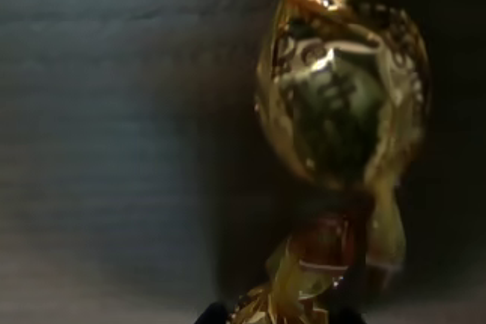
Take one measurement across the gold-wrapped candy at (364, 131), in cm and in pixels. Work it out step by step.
Actual size ≈ 2.2 cm
Edges: (259, 113), (422, 141)
Apparent size = √((422 − 259)² + (141 − 113)²) = 165 px
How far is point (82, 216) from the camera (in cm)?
8.8
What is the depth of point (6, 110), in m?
0.076
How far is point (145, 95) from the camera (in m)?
0.075
